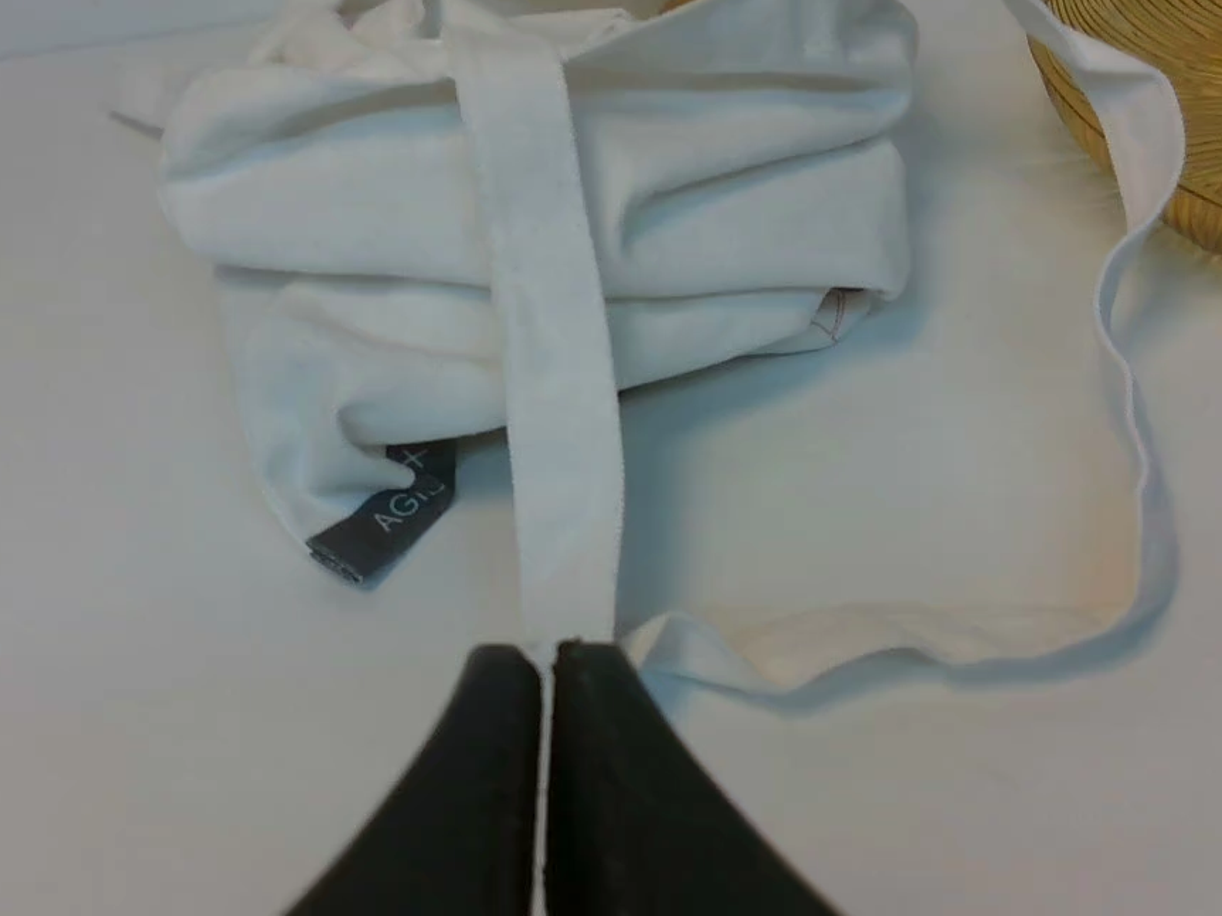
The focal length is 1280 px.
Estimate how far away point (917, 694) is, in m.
0.270
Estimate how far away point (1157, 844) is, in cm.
24.3
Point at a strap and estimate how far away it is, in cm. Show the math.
Location: (547, 321)
Edge pixels: (504, 373), (612, 360)
Apparent span = √((612 − 504)² + (373 − 360)²) = 109 px
Actual span ≈ 2.4 cm
Distance from the camera = focal length × actual span / apparent span = 1280 × 2.4 / 109 = 28.2 cm
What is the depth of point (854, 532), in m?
0.305
